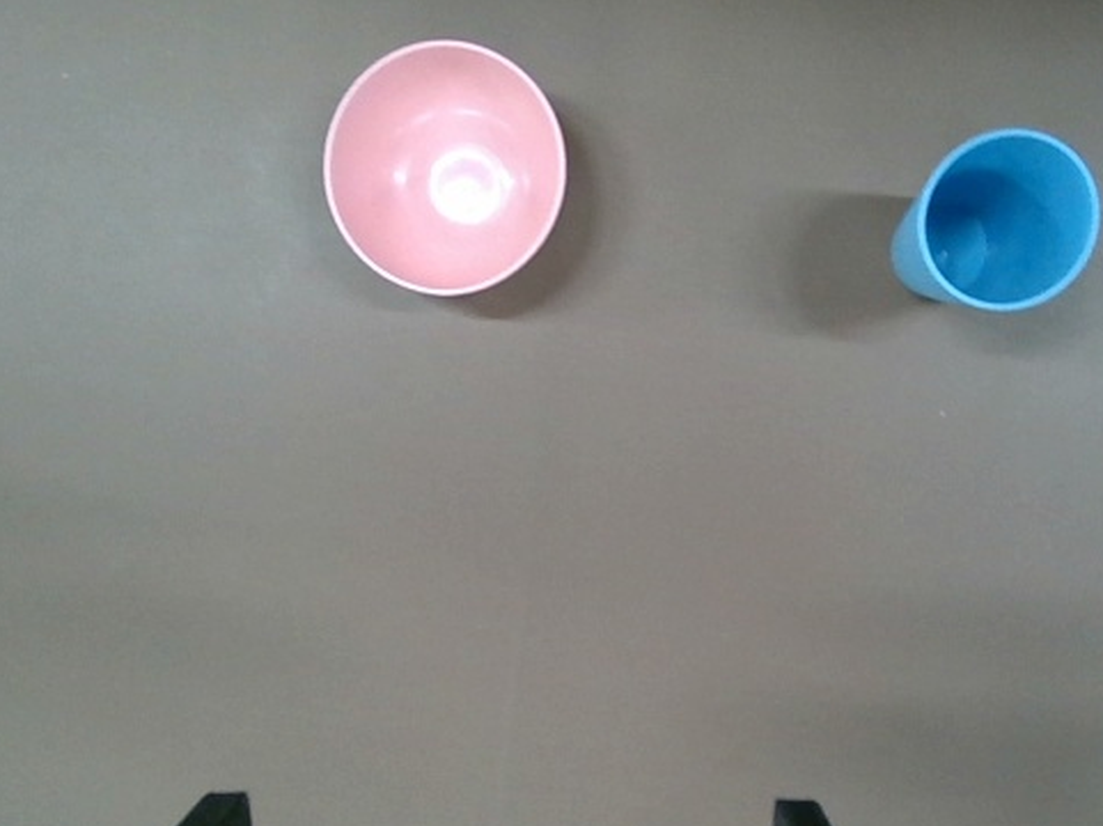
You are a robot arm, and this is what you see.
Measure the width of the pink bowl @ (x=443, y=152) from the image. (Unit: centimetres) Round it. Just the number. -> 14
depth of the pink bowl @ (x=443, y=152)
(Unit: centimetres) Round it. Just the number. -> 53
